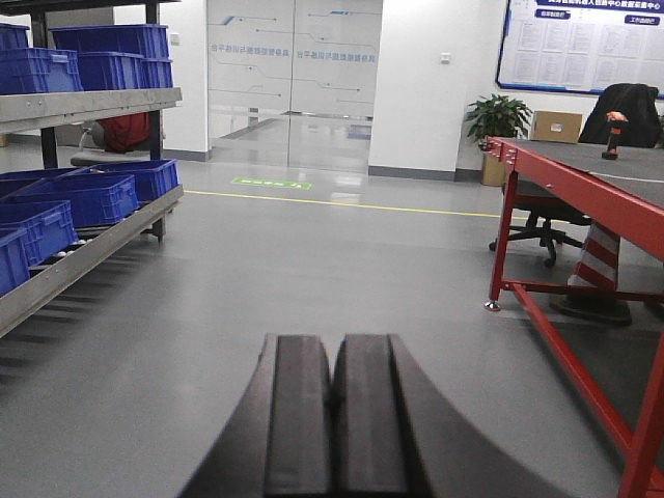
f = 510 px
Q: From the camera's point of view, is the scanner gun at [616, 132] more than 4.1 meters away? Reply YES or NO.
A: NO
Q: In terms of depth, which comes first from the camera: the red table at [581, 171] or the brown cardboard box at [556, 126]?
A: the red table
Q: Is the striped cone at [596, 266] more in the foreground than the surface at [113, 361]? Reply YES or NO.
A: NO
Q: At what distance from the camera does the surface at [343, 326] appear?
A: around 2.11 meters
